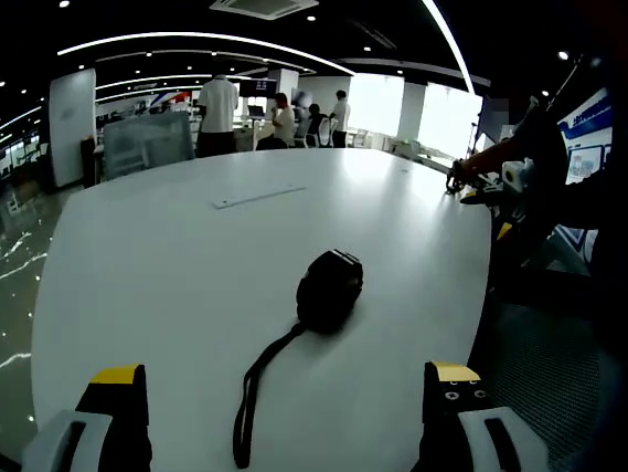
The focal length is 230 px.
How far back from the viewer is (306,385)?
0.207m

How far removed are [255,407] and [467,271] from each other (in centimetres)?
49.1

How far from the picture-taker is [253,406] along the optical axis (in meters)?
0.175

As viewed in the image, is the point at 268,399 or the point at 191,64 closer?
the point at 268,399

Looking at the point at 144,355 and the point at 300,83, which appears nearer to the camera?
the point at 144,355

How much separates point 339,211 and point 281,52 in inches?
231.92

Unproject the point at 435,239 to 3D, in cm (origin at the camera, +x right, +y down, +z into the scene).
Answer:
(31.8, 0.4, 55.5)

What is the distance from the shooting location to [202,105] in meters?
2.383

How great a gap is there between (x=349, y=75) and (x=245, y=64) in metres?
2.869

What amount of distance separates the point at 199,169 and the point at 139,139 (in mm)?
415

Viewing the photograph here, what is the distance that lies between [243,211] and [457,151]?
203.71 inches

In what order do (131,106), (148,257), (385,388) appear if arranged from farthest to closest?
(131,106) → (148,257) → (385,388)

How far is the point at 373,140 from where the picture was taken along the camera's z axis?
17.486 feet

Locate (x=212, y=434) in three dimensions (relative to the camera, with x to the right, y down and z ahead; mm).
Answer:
(-89, 179, 140)

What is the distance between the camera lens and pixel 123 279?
279 mm

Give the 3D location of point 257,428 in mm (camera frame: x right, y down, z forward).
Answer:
(-49, 176, 157)

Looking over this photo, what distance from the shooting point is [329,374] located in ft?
0.728

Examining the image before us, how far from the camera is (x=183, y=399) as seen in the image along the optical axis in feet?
0.534

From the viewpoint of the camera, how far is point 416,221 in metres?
0.635

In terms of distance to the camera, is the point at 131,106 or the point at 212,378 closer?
the point at 212,378

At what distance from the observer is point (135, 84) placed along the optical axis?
4000 mm

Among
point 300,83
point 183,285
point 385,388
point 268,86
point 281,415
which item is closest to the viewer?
point 281,415

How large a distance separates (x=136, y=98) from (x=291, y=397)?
762.9 cm
